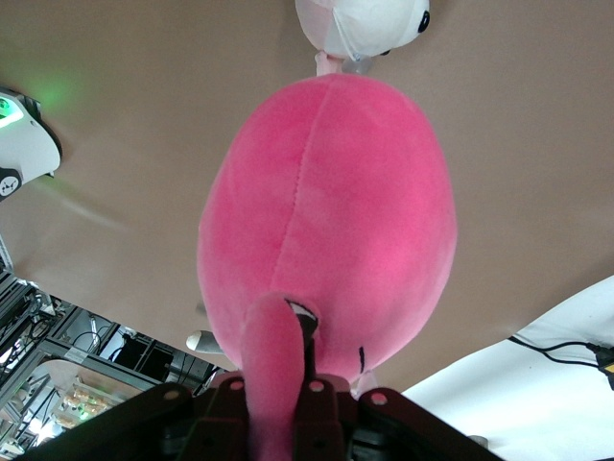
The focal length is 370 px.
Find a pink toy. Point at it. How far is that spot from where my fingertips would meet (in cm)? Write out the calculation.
Where the fingertips would meet: pixel (286, 375), depth ≈ 16.4 cm
Pink toy: pixel (329, 221), depth ≈ 14.8 cm
Forward = object depth - fingertip depth = 14.8 - 16.4 = -1.6 cm
Right of the fingertips ≈ 1.8 cm
Down from the fingertips ≈ -6.7 cm
Straight-line distance = sqrt(forward^2 + right^2 + down^2) = sqrt((-1.6)^2 + 1.8^2 + (-6.7)^2) = 7.1 cm
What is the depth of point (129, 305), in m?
1.164
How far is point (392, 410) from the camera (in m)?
0.105
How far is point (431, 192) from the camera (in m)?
0.168
